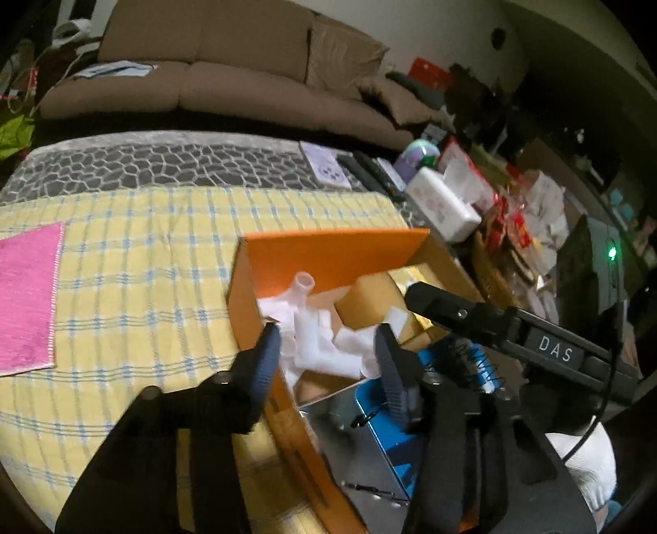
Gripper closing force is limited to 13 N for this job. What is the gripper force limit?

The gripper force limit is 13 N.

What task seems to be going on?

Packing or unpacking a box

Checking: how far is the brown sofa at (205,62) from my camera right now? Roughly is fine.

About 871 millimeters.

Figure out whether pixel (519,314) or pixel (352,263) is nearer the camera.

Pixel (519,314).

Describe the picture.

Two black grippers reach toward an open box of assorted items on a table with a yellow checked cloth, with a sofa and clutter behind.

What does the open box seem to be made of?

It seems to be made of cardboard.

